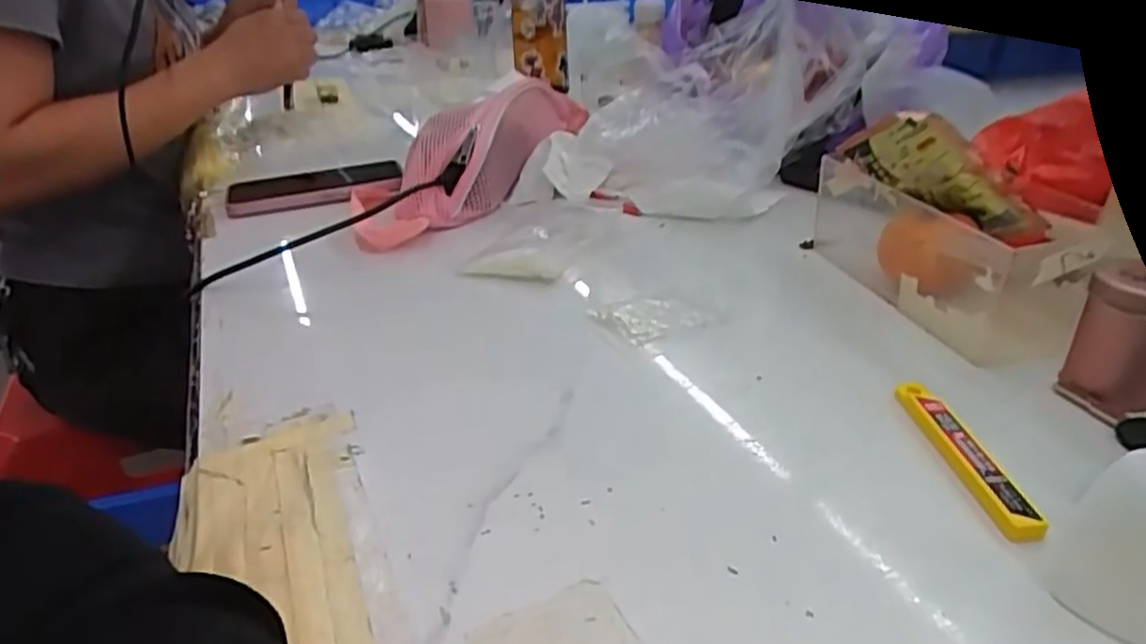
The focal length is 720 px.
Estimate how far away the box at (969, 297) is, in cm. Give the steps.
Opposite edges: (812, 236), (1080, 308)
True size ≈ 17.4 cm
Size in pixels = √((1080 − 812)² + (308 − 236)²) = 278 px
Depth = focal length × true size ÷ size in pixels = 720 × 17.4 ÷ 278 = 45.1 cm
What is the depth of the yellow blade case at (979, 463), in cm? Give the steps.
Opposite edges: (905, 382), (1036, 541)
True size ≈ 9.4 cm
Size in pixels = √((1036 − 905)² + (541 − 382)²) = 206 px
Depth = focal length × true size ÷ size in pixels = 720 × 9.4 ÷ 206 = 32.9 cm
